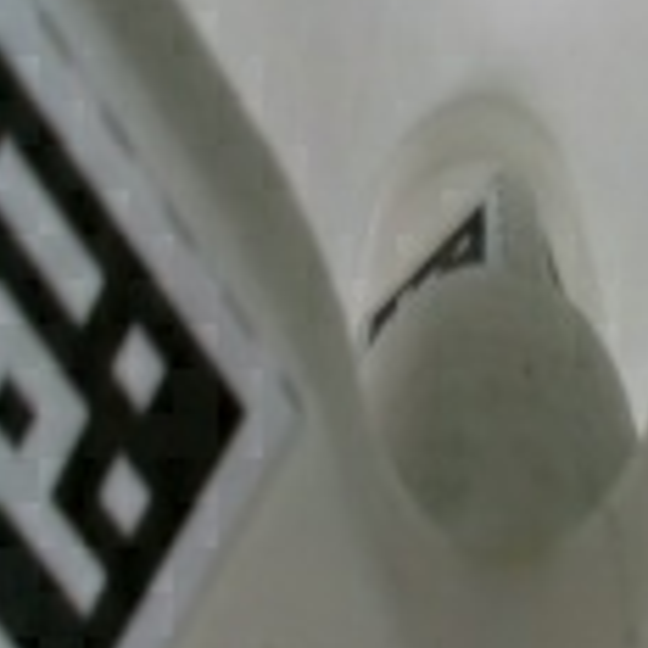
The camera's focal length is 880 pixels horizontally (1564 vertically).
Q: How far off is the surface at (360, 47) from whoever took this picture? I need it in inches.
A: approx. 6.5 inches
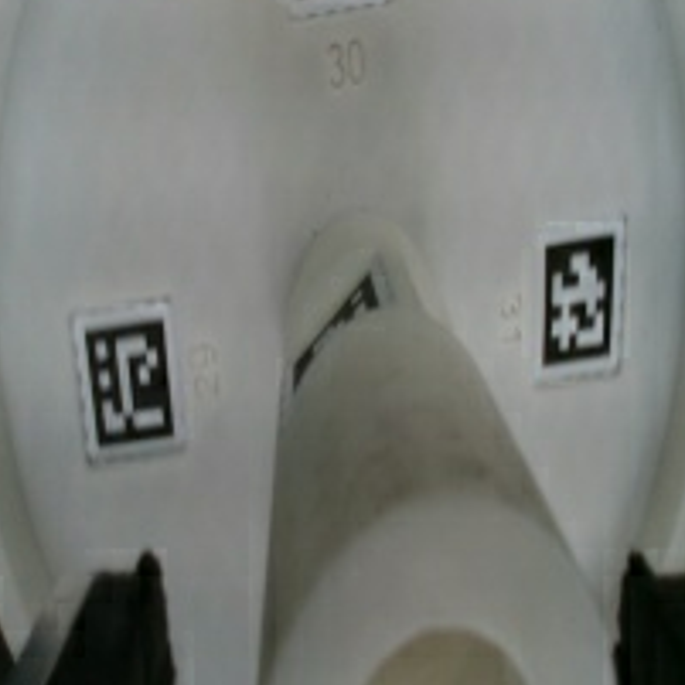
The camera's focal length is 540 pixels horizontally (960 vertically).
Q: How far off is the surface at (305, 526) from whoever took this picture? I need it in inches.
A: approx. 2.7 inches
